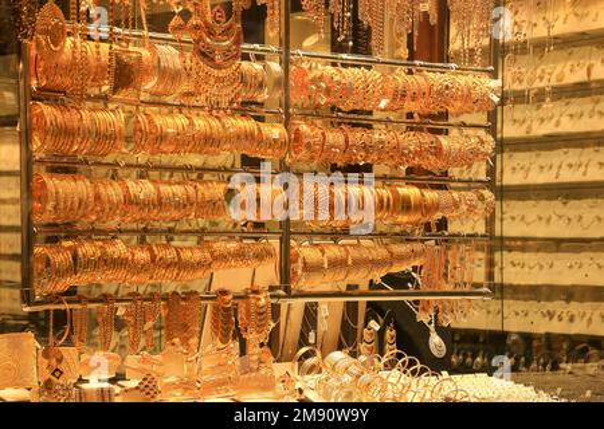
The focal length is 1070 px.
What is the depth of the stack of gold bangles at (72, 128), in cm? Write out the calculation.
Edges: (30, 126), (124, 137)
Physical span ≈ 25.4 cm
Apparent span = √((124 − 30)² + (137 − 126)²) = 95 px
Distance from the camera = focal length × physical span ÷ apparent span = 1070 × 25.4 ÷ 95 = 286.1 cm
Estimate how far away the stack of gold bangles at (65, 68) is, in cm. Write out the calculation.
Edges: (31, 65), (109, 65)
Physical span ≈ 20.9 cm
Apparent span = 109 − 31 = 78 px
Distance from the camera = focal length × physical span ÷ apparent span = 1070 × 20.9 ÷ 78 = 286.7 cm
